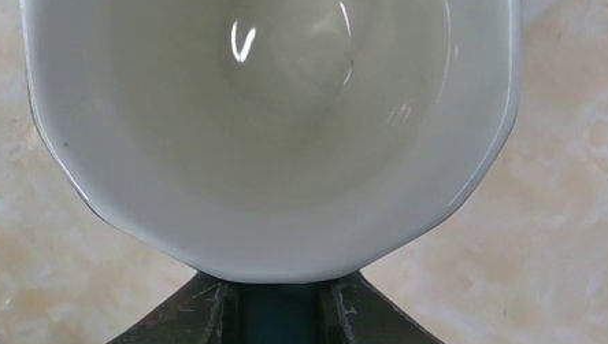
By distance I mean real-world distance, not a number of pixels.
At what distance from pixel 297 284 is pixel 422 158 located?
3.3cm

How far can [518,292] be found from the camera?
0.248 metres

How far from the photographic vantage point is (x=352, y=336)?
0.083 meters

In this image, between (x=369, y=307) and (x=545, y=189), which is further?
(x=545, y=189)

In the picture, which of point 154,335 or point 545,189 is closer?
point 154,335

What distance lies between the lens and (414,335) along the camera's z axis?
84 mm

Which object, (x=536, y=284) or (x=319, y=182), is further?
(x=536, y=284)

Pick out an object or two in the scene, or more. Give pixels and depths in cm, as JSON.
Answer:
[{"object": "white cup", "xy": [267, 51], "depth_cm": 13.2}]

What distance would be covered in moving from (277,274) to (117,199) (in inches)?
1.24

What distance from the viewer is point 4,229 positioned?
233 millimetres

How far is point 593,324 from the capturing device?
0.254 meters

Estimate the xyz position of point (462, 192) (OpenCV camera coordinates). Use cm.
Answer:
(2.7, 0.4, 10.2)

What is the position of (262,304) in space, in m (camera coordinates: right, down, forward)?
(-0.008, 0.025, 0.113)

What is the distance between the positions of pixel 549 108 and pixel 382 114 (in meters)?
0.131

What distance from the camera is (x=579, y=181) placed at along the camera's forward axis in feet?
0.765

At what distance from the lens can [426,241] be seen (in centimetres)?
24.0

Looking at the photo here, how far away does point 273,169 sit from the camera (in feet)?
0.398

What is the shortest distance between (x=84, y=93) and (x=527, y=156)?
17.8 cm
